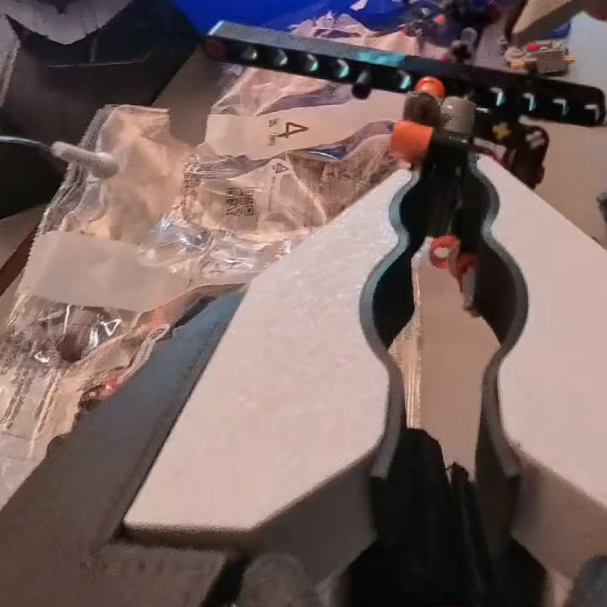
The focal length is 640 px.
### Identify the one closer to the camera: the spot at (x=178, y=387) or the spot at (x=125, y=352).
spot at (x=178, y=387)

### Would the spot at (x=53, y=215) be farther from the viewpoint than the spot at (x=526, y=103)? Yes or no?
Yes

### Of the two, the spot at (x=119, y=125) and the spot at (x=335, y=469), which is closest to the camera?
spot at (x=335, y=469)

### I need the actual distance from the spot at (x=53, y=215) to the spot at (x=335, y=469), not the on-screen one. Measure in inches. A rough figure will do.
14

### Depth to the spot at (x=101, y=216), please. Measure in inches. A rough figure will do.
15

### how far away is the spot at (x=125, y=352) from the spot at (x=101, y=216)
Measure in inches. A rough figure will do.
4

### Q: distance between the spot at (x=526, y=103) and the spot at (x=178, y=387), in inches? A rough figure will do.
4

